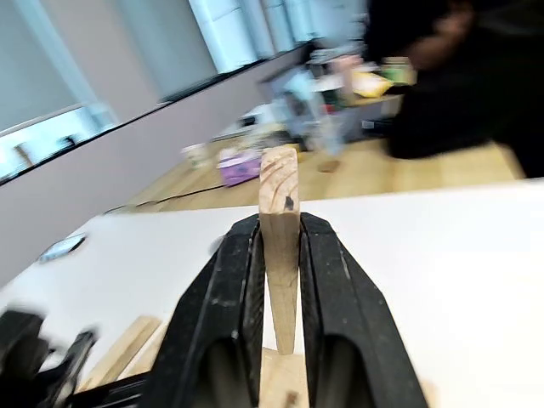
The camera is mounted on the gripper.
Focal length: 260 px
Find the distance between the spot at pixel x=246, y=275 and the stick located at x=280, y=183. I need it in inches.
1.4 in
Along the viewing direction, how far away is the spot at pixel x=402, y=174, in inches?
21.5 in
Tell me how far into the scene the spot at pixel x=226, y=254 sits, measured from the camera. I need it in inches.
2.8 in
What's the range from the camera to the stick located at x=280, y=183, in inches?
3.3 in
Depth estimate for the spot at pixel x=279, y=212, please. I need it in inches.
3.1 in
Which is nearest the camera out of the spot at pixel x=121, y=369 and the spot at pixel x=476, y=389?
the spot at pixel x=476, y=389
